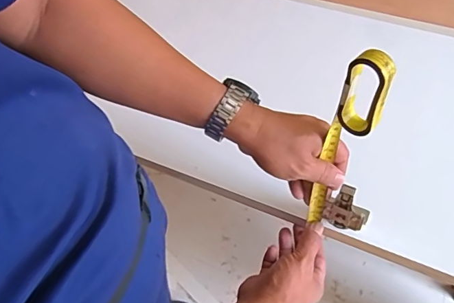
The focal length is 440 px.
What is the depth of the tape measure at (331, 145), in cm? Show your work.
Edge pixels: (370, 49), (336, 227)
Real size: about 18.0 cm
Size in pixels = sqrt((370 - 336)^2 + (227 - 49)^2) = 181 px
Distance = focal length * real size / size in pixels = 440 * 18.0 / 181 = 43.8 cm
